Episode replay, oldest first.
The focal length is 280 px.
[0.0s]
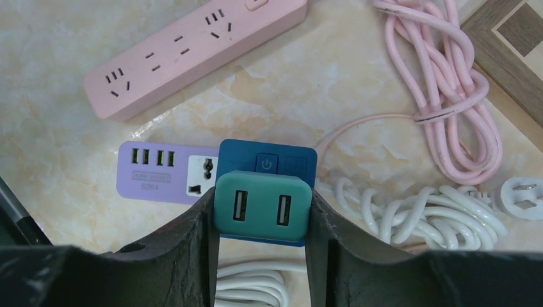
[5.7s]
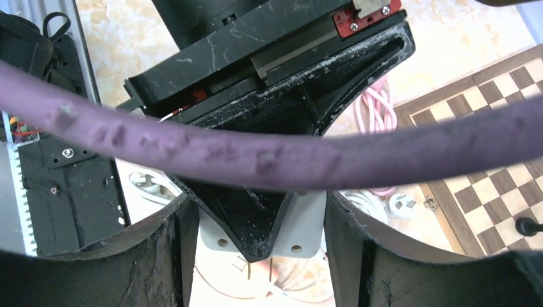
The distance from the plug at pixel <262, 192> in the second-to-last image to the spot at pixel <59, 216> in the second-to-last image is 0.26 m.
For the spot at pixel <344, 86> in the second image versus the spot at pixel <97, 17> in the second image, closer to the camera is the spot at pixel <344, 86> in the second image.
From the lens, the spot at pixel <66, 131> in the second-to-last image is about 0.27 m away.
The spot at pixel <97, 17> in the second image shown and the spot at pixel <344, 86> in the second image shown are 0.50 m apart.
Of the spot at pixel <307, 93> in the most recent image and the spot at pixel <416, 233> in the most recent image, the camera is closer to the spot at pixel <307, 93> in the most recent image.
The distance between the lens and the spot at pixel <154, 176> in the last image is 0.37 m.
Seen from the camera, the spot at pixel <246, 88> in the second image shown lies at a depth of 0.09 m.
